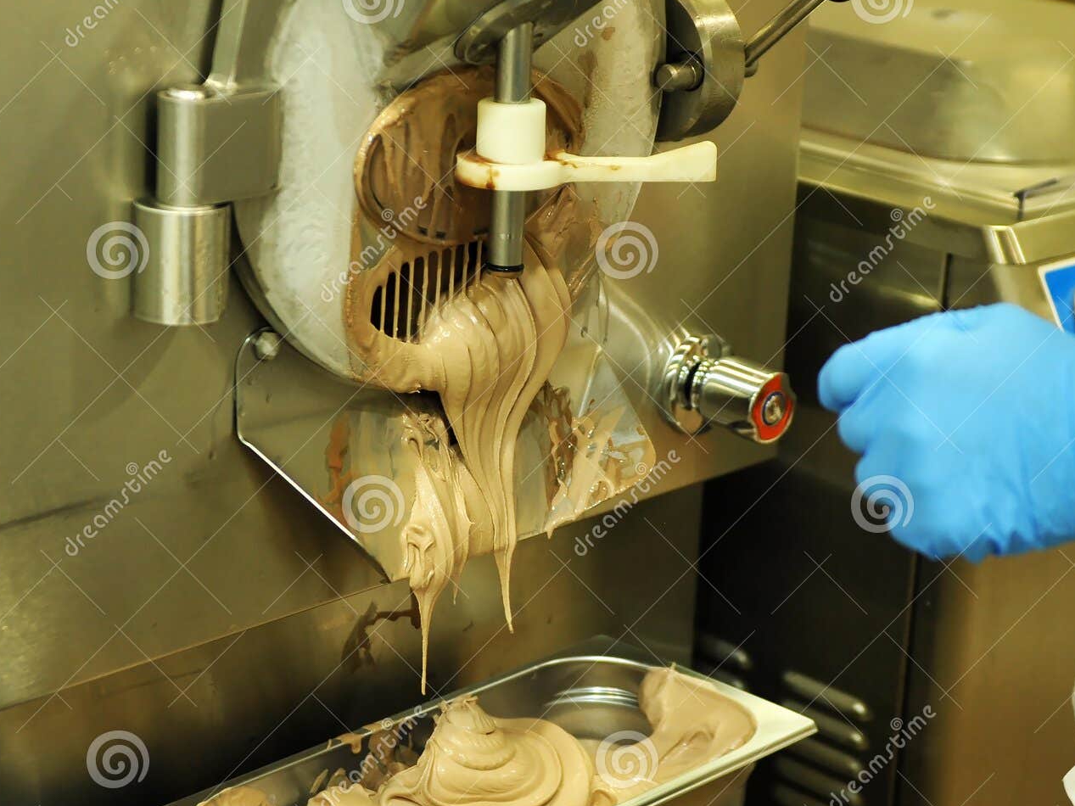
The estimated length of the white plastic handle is thirteen centimetres.
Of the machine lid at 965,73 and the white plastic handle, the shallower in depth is the white plastic handle.
